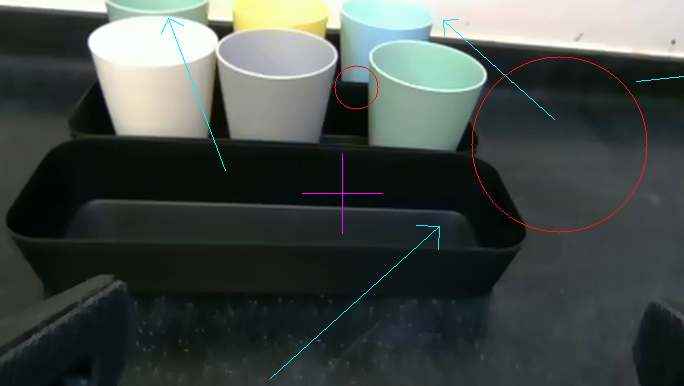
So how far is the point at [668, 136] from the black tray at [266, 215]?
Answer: 16.3 inches
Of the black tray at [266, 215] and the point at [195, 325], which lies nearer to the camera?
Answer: the point at [195, 325]
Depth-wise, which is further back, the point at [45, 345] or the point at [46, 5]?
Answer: the point at [46, 5]
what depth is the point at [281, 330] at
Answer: 11.0 inches
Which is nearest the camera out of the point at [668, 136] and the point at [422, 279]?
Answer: the point at [422, 279]
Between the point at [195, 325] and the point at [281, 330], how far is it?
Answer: 1.7 inches
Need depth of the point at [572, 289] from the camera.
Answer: 12.7 inches
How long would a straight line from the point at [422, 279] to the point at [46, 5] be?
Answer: 16.2 inches
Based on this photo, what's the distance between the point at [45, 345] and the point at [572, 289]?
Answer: 12.0 inches
